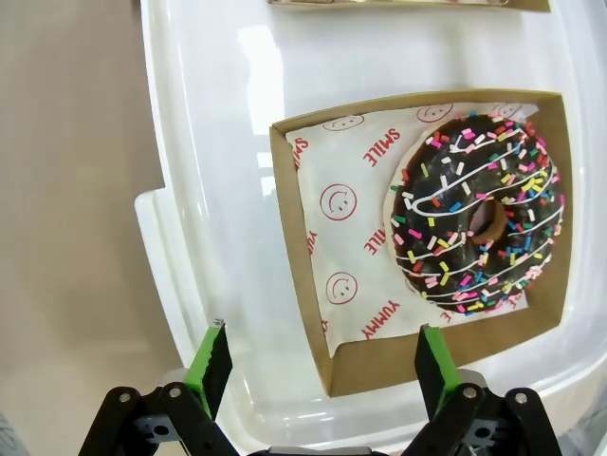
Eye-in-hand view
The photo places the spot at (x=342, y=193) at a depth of 162 millimeters.
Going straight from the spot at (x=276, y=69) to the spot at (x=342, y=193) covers 67 millimeters.
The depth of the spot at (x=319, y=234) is 166 millimeters.
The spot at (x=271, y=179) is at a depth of 160 millimeters.
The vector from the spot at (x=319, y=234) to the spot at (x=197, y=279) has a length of 63 millimeters.
